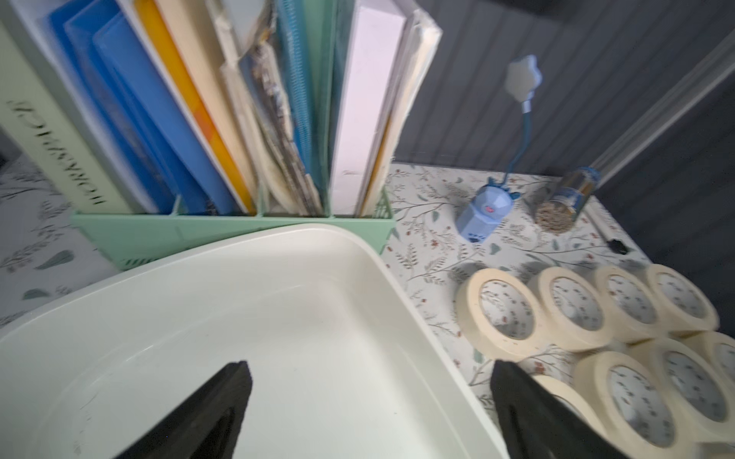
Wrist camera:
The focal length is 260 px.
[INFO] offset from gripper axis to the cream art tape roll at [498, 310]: Right: 20.0 centimeters, down: 19.0 centimeters.
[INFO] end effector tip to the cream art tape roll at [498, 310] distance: 36.2 centimeters.
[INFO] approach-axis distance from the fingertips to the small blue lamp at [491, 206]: 31.6 centimeters.
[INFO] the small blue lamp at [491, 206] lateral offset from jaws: Right: 19.7 centimeters.
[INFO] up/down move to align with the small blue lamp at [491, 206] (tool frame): Down: 6.6 centimeters.
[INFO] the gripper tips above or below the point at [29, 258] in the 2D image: Below.
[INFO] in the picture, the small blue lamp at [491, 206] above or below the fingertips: Above.
